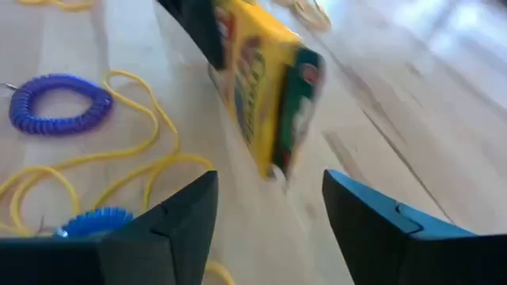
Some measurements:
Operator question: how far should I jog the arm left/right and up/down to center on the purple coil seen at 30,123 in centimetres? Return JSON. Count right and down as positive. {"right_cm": -13.8, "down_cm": -1.4}
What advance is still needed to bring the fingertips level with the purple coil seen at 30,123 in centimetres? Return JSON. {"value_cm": 4.5}
